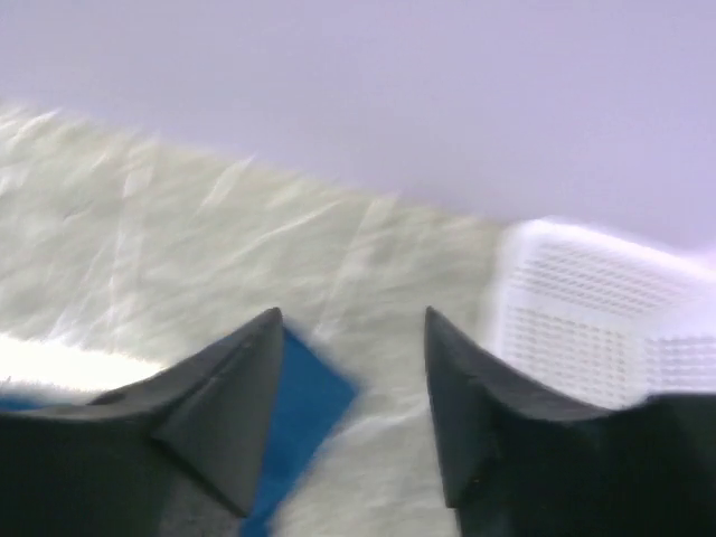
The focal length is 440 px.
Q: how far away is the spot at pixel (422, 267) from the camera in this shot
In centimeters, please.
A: 45.1 centimeters
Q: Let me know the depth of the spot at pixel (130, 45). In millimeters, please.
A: 319 millimeters
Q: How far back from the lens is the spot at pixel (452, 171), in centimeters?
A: 41.7 centimeters
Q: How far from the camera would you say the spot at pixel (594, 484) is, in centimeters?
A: 4.9 centimeters
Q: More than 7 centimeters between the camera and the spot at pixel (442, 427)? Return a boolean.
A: true
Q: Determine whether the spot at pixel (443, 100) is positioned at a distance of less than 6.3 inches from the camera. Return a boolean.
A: false
